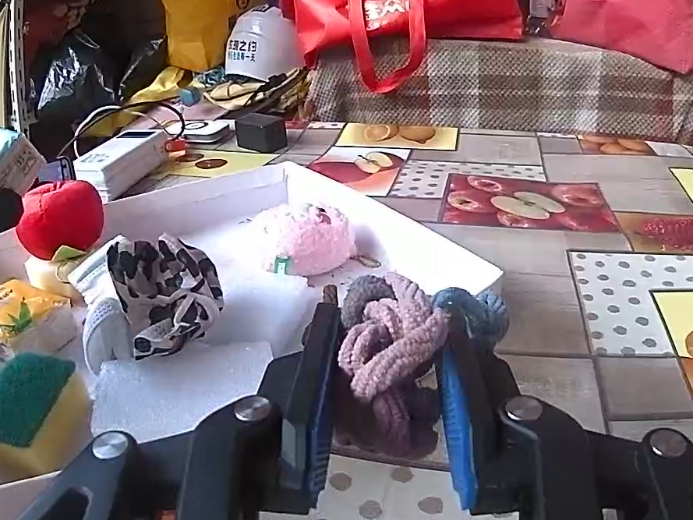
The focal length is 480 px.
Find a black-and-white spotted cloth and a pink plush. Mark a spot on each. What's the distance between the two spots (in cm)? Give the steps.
Black-and-white spotted cloth: pixel (169, 292), depth ~ 21.7 cm
Pink plush: pixel (316, 240), depth ~ 30.7 cm
Offset across the image ~ 6.5 cm
Depth offset = 30.7 - 21.7 = 9.0 cm
Total distance = sqrt(offset across the image**2 + depth offset**2) = sqrt(6.5**2 + 9.0**2) = 11.1 cm
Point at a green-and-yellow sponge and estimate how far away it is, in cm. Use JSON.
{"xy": [35, 405], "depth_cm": 15.5}
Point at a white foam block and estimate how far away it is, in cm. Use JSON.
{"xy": [152, 398], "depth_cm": 18.4}
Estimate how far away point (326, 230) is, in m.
0.31
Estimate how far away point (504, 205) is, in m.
0.44
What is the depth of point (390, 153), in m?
0.59
